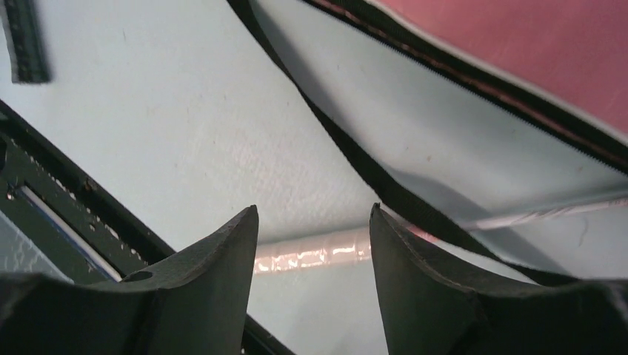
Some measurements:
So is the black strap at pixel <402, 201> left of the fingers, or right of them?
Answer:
Right, I think.
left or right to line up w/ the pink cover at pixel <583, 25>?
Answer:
The answer is right.
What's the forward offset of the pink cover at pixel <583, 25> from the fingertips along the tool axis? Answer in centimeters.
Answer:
Looks like 8.7 cm.
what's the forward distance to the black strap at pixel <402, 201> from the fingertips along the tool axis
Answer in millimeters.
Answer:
Estimated 51 mm.
